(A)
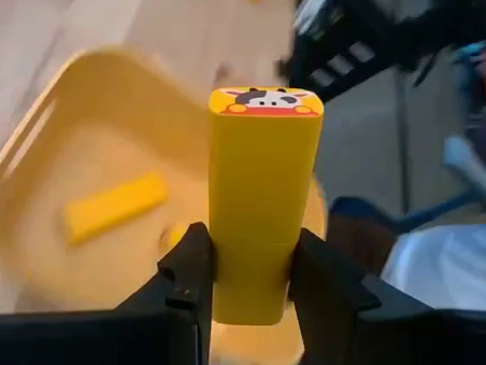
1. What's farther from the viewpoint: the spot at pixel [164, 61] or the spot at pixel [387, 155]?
spot at pixel [387, 155]
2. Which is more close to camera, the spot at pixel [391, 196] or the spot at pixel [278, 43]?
spot at pixel [278, 43]
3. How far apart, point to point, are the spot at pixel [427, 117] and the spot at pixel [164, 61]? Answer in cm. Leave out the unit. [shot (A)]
283.7
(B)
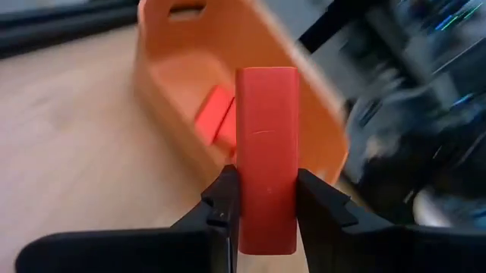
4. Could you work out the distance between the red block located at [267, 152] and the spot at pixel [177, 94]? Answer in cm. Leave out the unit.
18.4
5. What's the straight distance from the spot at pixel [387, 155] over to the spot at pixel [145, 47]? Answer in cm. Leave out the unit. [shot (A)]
209.0
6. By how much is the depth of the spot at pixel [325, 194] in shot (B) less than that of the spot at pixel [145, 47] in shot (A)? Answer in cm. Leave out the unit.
23.4
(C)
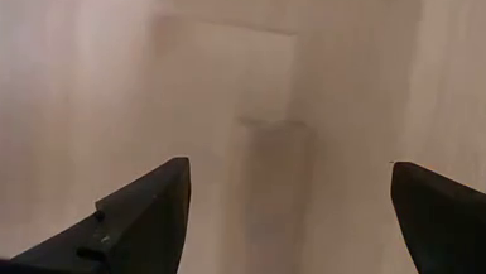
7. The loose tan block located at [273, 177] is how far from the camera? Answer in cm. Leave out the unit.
14.6
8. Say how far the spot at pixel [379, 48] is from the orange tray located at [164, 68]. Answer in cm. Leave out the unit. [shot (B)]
73.3
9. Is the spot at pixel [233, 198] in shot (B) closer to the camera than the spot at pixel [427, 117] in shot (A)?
Yes.
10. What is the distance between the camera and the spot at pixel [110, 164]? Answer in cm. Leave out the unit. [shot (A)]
25.9
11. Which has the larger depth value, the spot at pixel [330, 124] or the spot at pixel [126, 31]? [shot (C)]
spot at pixel [330, 124]
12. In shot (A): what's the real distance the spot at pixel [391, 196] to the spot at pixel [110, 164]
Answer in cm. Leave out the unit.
204.7
